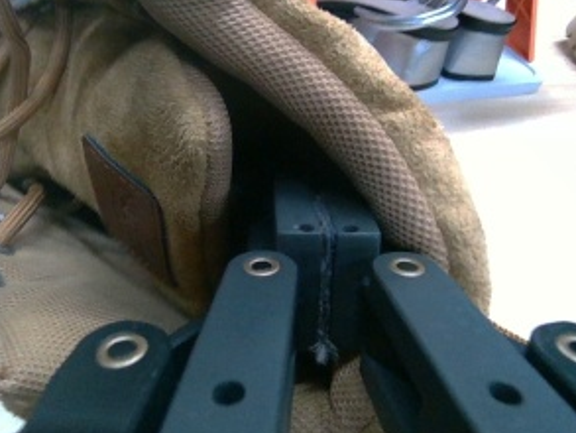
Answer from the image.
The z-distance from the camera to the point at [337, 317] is 0.09 m.
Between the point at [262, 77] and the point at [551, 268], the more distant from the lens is the point at [551, 268].
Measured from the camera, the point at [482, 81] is 0.37 m away.
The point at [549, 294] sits 0.25 m from the camera.
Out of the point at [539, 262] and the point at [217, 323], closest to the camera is the point at [217, 323].
